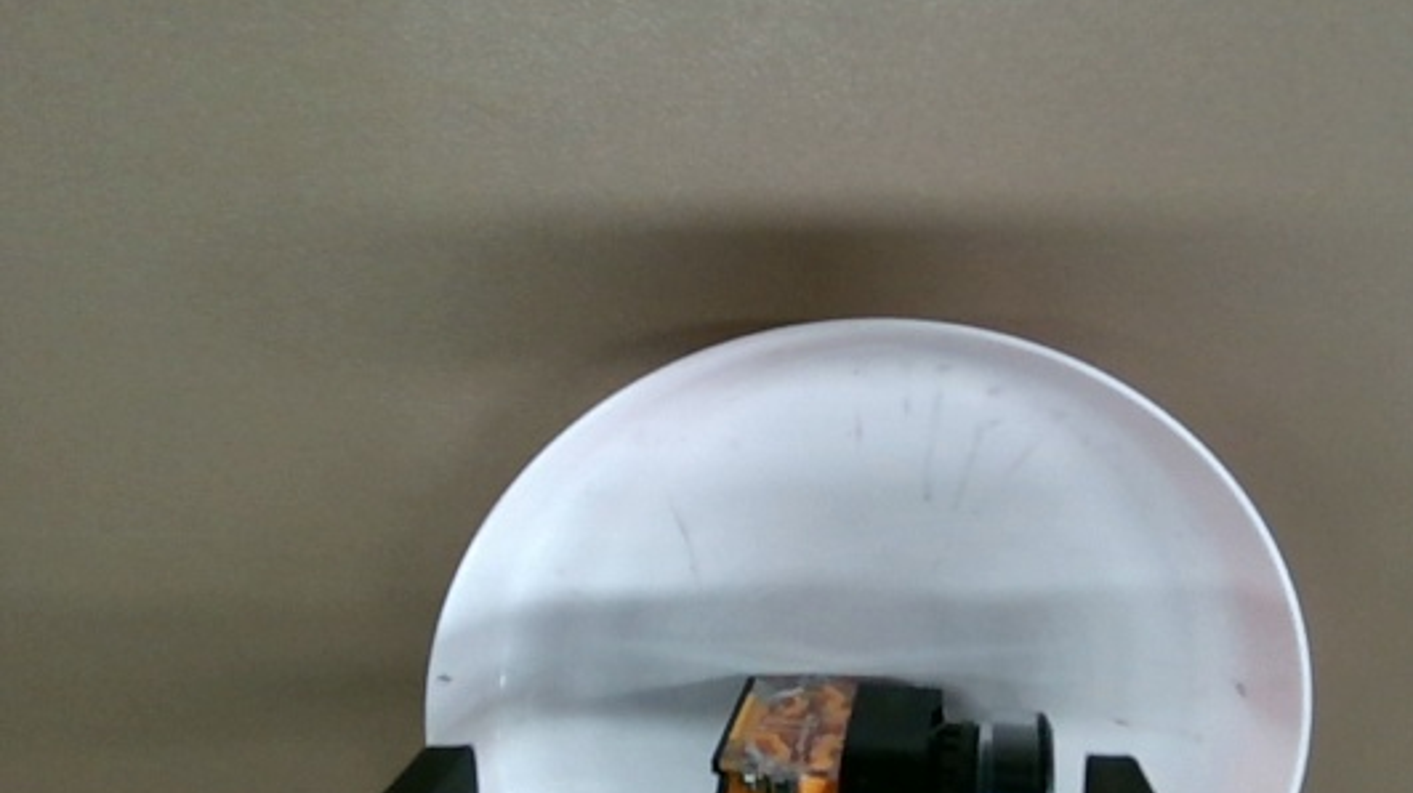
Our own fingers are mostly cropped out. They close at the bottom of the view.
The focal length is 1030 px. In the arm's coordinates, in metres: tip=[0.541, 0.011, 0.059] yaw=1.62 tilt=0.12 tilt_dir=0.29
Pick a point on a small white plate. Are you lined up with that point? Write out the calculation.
Small white plate: at (900, 498)
Spot straight below the gripper: (797, 611)
Offset right in the picture ≈ 0.023 m
Offset up in the picture ≈ 0.026 m
Picture right, in the arm's axes = (cos(yaw), sin(yaw)) = (cos(1.62), sin(1.62)) = (-0.049, 0.999)
Picture up, in the arm's axes = (-sin(yaw), cos(yaw)) = (-0.999, -0.049)
Move = offset right × picture right + offset up × picture up = 0.023 × (-0.049, 0.999) + 0.026 × (-0.999, -0.049) = (-0.027, 0.022) m
Target = tip + move = (0.541, 0.011) + (-0.027, 0.022) = (0.514, 0.033) m
Length of the move = √((-0.027)² + 0.022²) = 0.035 m
Lined up (within 0.02 m)? 0.035 ≥ 0.02, so no
